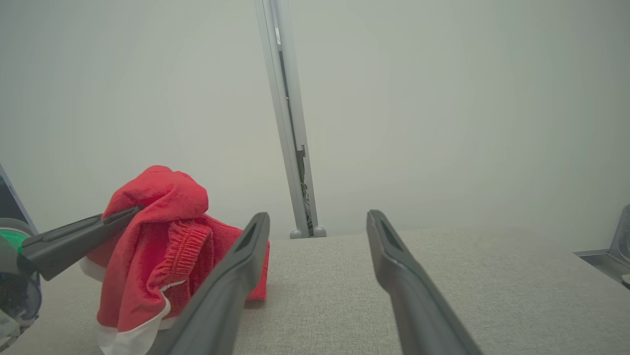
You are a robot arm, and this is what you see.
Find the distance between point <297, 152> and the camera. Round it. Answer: roughly 70 cm
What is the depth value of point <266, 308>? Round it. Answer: roughly 29 cm
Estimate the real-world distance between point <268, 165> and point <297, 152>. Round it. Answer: roughly 9 cm
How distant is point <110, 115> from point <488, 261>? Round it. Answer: roughly 93 cm
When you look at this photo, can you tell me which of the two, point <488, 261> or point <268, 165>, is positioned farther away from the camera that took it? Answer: point <268, 165>
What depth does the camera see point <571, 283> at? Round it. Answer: roughly 27 cm
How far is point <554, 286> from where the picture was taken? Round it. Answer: roughly 27 cm
